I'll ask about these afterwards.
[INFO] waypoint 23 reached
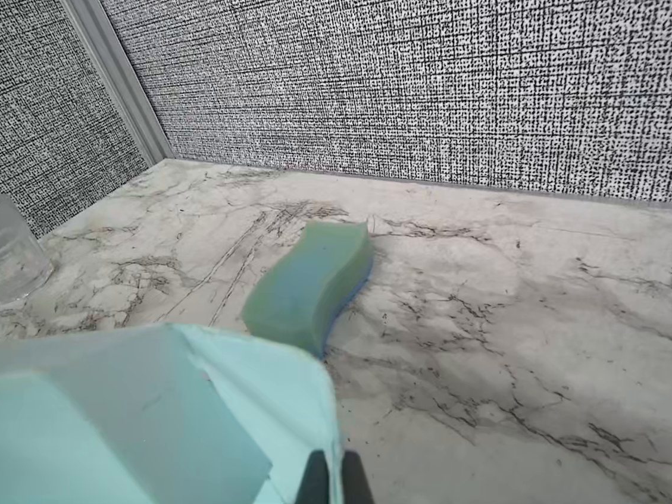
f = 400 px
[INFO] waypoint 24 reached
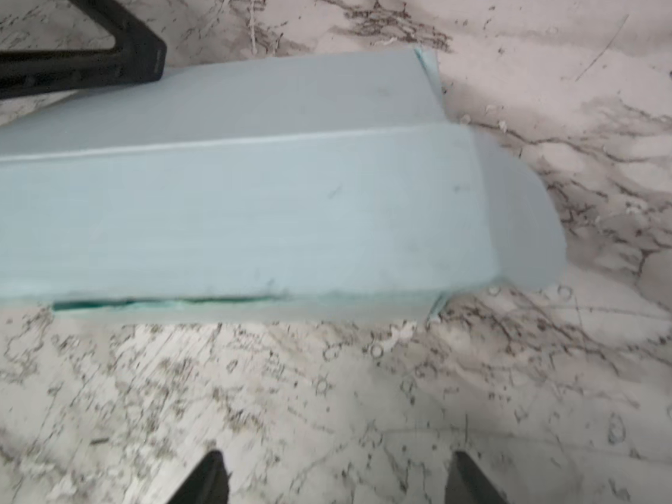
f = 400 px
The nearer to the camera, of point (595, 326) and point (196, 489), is point (196, 489).
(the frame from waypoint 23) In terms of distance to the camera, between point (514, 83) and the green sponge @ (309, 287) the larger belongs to point (514, 83).
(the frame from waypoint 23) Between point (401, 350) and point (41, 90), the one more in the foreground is point (401, 350).
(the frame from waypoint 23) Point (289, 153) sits 0.56 m from the camera.
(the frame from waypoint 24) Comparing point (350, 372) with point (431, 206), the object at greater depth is point (350, 372).
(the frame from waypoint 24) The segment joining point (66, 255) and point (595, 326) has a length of 0.18 m.
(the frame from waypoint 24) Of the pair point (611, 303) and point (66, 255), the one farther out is point (611, 303).
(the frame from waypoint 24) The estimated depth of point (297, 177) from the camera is 0.10 m.
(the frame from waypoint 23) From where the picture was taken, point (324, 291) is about 0.28 m away.
